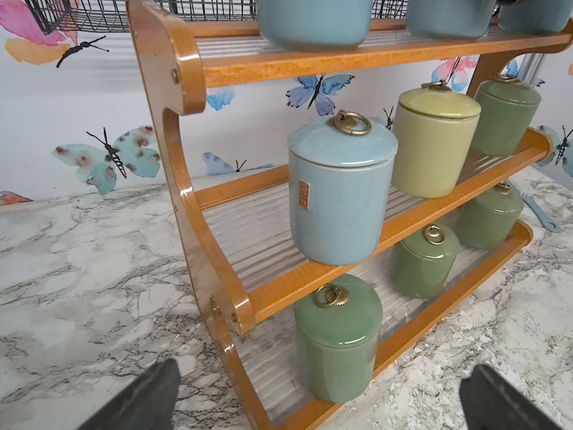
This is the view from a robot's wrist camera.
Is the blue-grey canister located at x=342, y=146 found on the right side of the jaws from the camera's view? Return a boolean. True
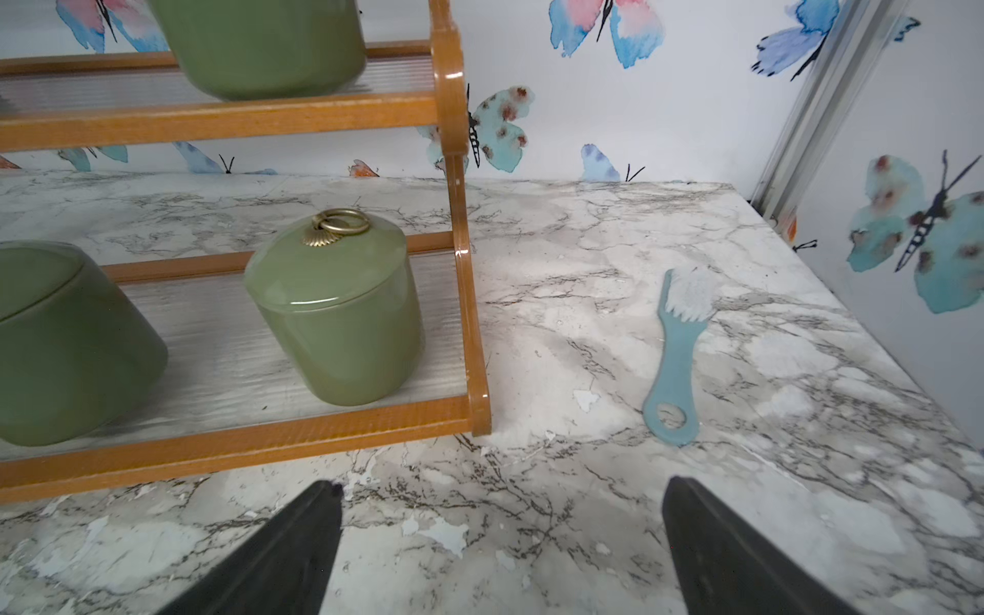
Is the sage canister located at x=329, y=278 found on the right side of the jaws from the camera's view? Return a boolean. False
